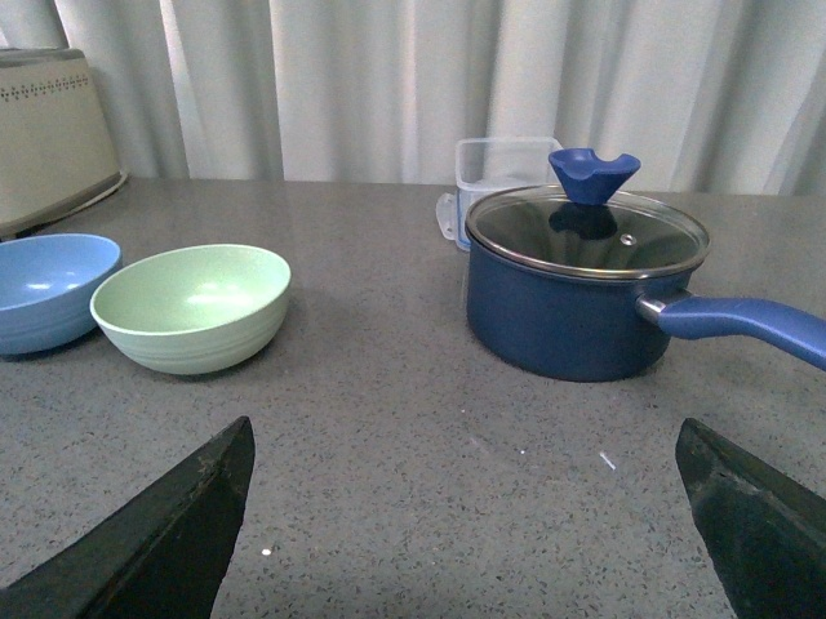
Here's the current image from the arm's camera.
end effector to the green bowl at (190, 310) axial (inches) = 11.5
lateral move to align with the green bowl (inches; use signs: + is right) = -7.6
